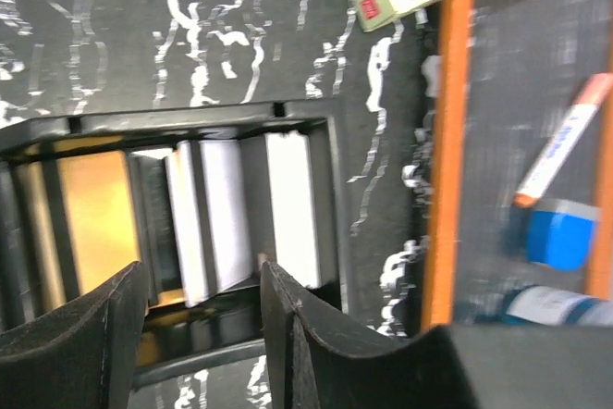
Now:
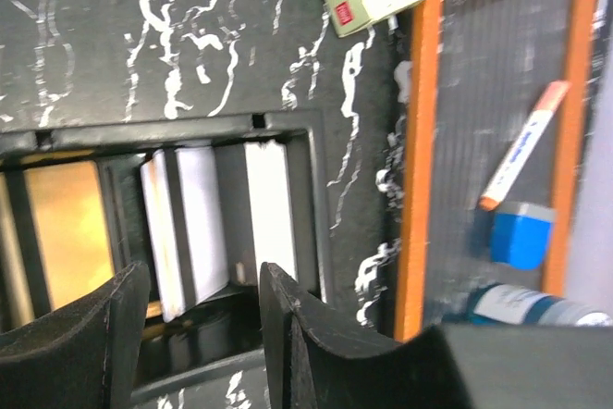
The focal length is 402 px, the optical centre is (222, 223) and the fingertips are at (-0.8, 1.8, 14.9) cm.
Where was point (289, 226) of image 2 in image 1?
[311, 219]
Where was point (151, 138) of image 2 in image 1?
[174, 125]
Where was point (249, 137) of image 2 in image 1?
[270, 126]
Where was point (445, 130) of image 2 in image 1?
[477, 125]
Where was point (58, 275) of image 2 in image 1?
[87, 260]
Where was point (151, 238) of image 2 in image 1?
[175, 227]
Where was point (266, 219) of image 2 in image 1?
[288, 210]
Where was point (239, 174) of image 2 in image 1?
[260, 165]
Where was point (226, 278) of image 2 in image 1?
[248, 269]
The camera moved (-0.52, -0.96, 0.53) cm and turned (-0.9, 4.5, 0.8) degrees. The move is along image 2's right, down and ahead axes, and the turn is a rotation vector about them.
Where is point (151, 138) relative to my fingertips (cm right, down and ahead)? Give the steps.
Match in image 1: (174, 125)
Lens distortion: small
With the camera's turn undone = (174, 125) rotated by (0.9, -4.5, -0.8) degrees = (140, 118)
Shift in y = 118 - 138 = -20 px
Pixels from centre = 118 - 223 = -105 px
Depth = (focal length * move down - pixels from centre * move ahead) / shift = (402 * (-0.96) - (-105) * 0.53) / (-20) = (-385.92 - (-55.65)) / (-20) = -330.27 / (-20) = 16.5 cm
Right of the camera = (x - centre x) * depth / focal length = (151 - 222) * 16.5 / 402 = -2.9 cm
Down from the camera = (y - centre y) * depth / focal length = (138 - 223) * 16.5 / 402 = -3.5 cm
Offset = (right, down, depth) - fingertips = (-2.9, -3.5, 16.5) - (-0.8, 1.8, 14.9) = (-2.1, -5.3, 1.6) cm
Is that point where the fingertips would close? no
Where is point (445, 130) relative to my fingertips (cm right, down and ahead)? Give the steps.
Match in image 1: (477, 125)
Lens distortion: small, but the shift is too small to rely on once the turn is undone
Depth by eye: about 30.4 cm
Right of the camera: about 17.0 cm
Down from the camera: about -7.1 cm
Offset = (right, down, depth) - fingertips = (17.0, -7.1, 30.4) - (-0.8, 1.8, 14.9) = (17.8, -8.9, 15.5) cm
Is that point where the fingertips would close? no
